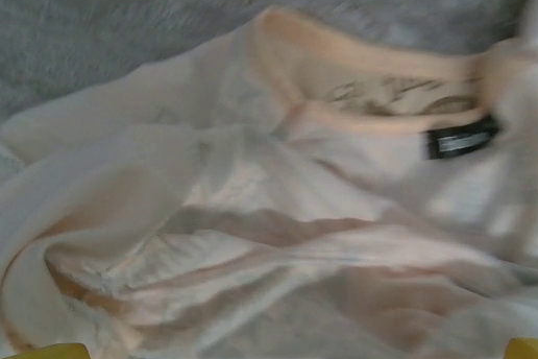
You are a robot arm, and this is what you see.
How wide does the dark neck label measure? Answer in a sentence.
The dark neck label is approximately 0.015m in width.
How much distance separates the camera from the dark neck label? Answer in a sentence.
Measured from the camera, the dark neck label is 0.220m away.
